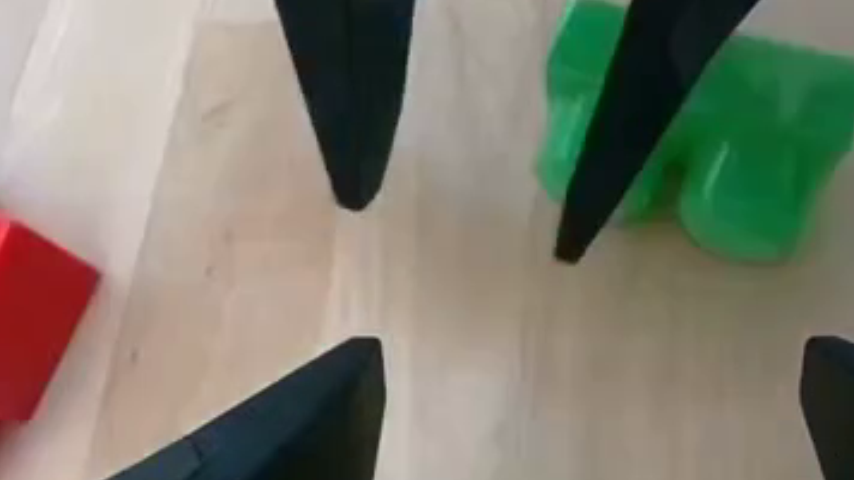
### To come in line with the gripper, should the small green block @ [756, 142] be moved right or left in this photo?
left

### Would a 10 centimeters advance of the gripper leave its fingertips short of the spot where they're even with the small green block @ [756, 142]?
no

